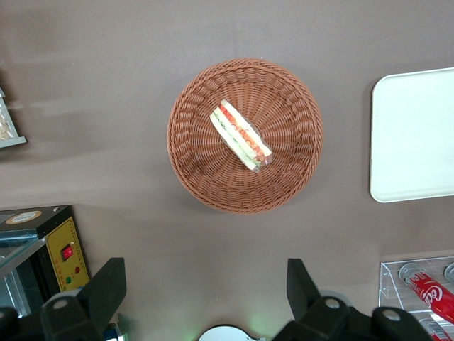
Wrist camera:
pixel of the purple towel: No purple towel visible
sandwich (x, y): 241,135
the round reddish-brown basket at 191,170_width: 29.2 centimeters
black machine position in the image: 42,249
